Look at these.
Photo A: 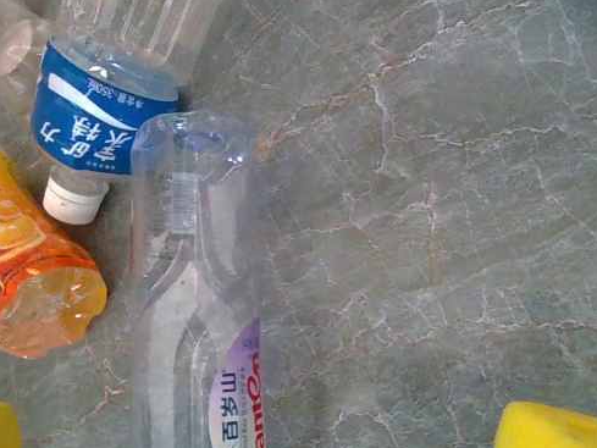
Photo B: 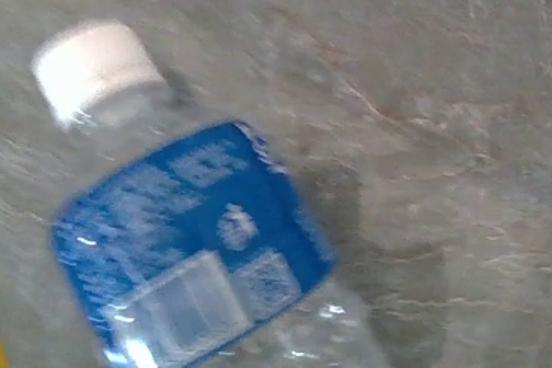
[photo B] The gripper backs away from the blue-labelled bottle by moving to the right.
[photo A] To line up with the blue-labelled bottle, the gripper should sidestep left.
